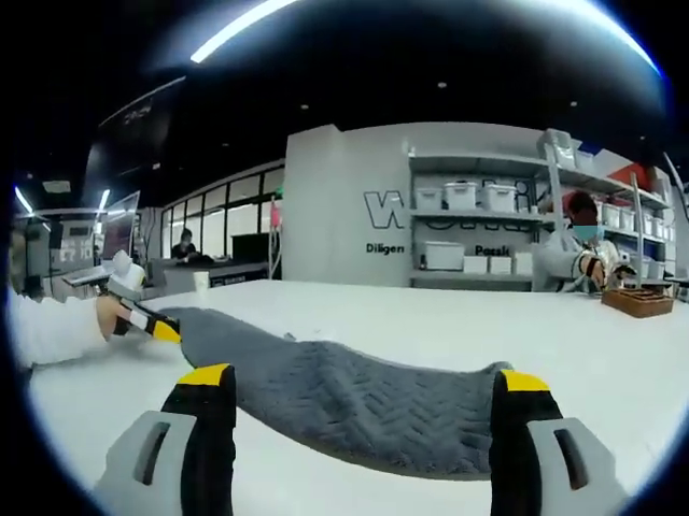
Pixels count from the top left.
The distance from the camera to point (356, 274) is 281.4 cm.
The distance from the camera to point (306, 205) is 281.9 cm.
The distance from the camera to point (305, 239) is 286.5 cm.
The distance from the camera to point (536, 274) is 107.0 cm.
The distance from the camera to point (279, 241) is 279.6 cm.
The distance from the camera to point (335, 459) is 13.9 cm.
